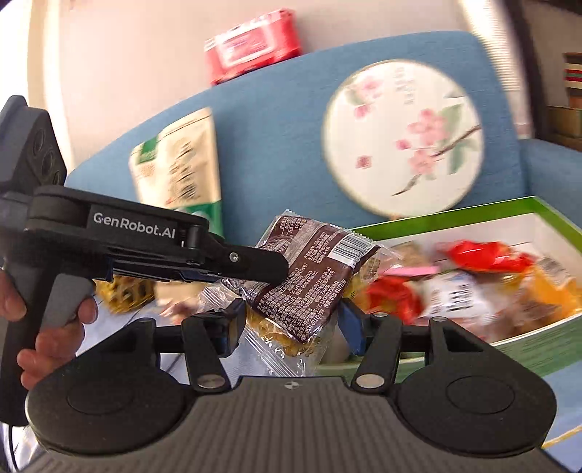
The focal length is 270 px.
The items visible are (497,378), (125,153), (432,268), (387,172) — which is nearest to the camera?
(497,378)

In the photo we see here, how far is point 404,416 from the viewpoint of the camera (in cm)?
4.4

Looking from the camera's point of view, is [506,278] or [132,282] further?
[132,282]

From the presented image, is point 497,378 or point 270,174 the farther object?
point 270,174

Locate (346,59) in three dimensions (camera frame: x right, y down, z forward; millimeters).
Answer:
(68, -243, 297)

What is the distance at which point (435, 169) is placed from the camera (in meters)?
0.27

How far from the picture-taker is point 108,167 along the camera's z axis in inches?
18.29

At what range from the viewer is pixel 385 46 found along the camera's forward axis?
0.28 meters

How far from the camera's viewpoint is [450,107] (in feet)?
0.80

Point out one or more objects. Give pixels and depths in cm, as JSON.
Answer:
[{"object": "green box", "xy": [455, 215], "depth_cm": 27.3}]

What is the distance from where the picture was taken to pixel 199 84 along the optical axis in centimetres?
42.6

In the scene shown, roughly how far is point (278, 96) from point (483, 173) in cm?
28.8

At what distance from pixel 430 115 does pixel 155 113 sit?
0.51 meters

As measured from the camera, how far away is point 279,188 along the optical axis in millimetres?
358

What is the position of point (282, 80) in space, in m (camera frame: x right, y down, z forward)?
(-0.018, -0.222, 0.328)

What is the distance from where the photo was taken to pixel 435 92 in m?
0.25

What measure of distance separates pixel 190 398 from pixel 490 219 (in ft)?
1.10
